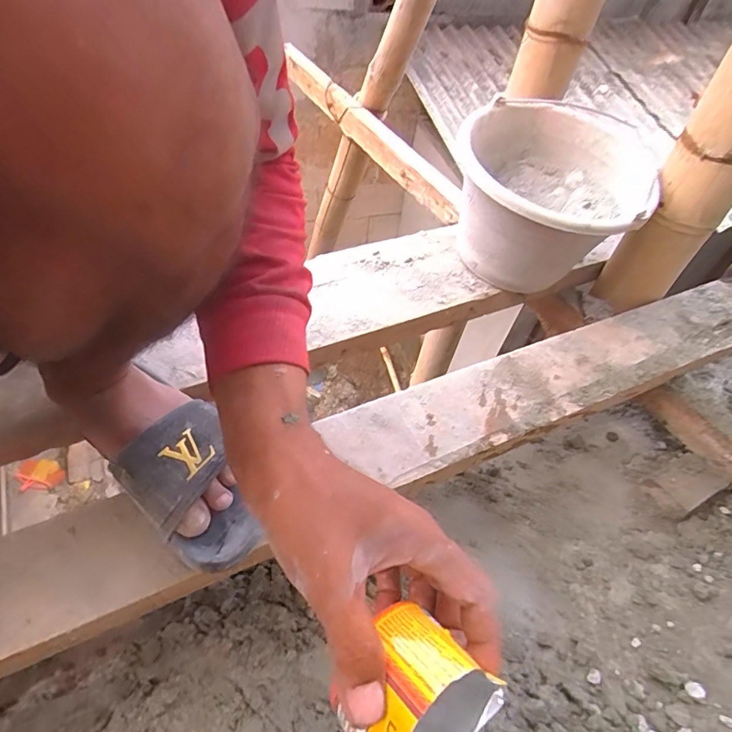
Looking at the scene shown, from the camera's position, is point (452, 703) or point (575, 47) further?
point (575, 47)

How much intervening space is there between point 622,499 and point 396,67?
2.854 ft

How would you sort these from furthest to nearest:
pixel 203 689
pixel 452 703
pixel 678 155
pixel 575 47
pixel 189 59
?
pixel 575 47 > pixel 678 155 > pixel 203 689 > pixel 452 703 > pixel 189 59

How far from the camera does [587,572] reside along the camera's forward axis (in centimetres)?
54.9

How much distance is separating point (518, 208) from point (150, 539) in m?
0.481

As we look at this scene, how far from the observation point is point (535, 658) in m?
0.486

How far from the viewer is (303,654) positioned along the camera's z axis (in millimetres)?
453

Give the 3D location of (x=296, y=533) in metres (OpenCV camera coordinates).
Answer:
(-0.032, 0.076, 0.209)

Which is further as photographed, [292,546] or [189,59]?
[292,546]

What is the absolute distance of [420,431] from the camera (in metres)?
0.487

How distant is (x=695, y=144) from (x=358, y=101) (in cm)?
73.8

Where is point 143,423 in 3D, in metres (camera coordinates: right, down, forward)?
(-0.195, 0.051, 0.402)

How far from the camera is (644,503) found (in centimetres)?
60.1

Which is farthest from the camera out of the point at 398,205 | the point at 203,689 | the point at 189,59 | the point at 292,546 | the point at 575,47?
the point at 398,205

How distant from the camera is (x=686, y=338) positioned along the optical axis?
23.39 inches

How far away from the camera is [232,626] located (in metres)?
0.469

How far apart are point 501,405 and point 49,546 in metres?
0.454

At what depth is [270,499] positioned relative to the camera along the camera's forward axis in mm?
218

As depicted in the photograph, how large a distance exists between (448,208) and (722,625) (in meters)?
0.693

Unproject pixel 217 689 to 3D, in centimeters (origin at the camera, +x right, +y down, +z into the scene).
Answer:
(-14.2, 30.8, 43.7)

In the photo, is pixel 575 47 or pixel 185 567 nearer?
pixel 185 567

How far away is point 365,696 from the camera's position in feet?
0.640

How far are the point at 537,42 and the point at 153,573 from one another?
76.1 cm
